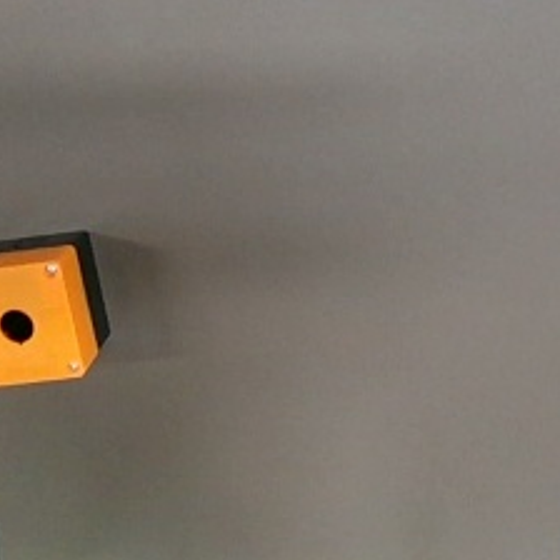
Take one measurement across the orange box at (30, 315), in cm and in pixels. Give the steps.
Physical size ≈ 9.0 cm
Opposite edges: (16, 241), (44, 381)
Apparent size = √((44 - 16)² + (381 - 241)²) = 143 px
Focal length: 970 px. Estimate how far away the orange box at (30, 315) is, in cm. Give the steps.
Depth = focal length × physical size / apparent size = 970 × 9.0 / 143 = 61.0 cm
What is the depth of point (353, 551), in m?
0.71
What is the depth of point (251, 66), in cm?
61.6
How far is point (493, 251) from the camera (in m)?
0.64
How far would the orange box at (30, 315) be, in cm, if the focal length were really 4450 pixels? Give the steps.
Depth = focal length × physical size / apparent size = 4450 × 9.0 / 143 = 280.1 cm
